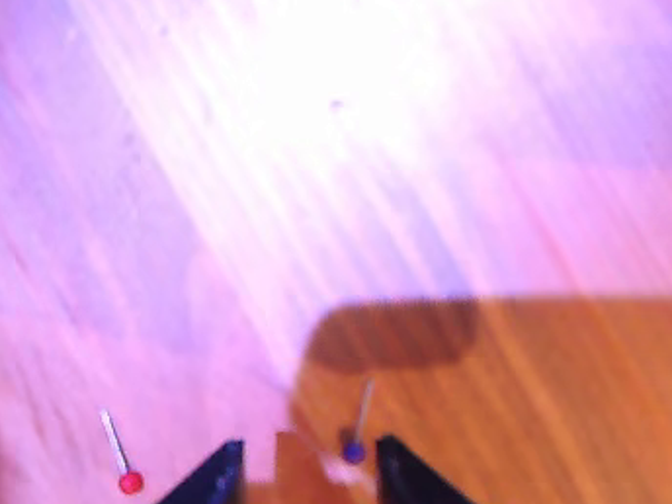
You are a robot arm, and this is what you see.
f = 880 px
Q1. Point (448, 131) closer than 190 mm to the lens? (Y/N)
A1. Y

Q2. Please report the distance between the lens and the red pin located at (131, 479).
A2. 157 mm

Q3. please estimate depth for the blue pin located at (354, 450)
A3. 152 mm

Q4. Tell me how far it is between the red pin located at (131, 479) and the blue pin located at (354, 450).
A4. 41 mm

